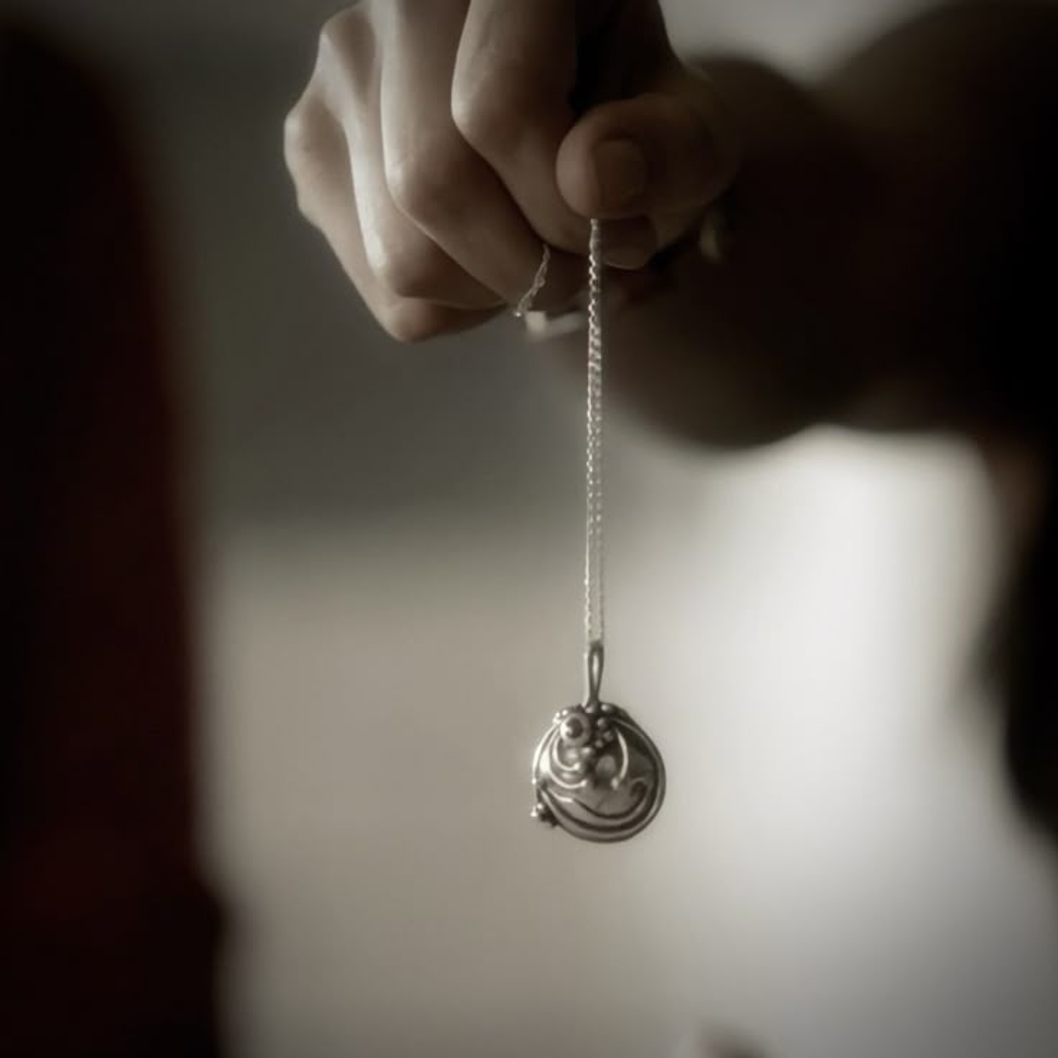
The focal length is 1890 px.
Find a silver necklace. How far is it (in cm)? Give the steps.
Pixel: (592, 733)
Endpoints: (592, 220), (597, 837)
Size in the image = √((597 − 592)² + (837 − 220)²) = 617 px
True size ≈ 10.8 cm
Distance from the camera = focal length × true size ÷ size in the image = 1890 × 10.8 ÷ 617 = 33.1 cm
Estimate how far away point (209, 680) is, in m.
0.451
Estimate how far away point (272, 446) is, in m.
0.451
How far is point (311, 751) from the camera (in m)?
0.444
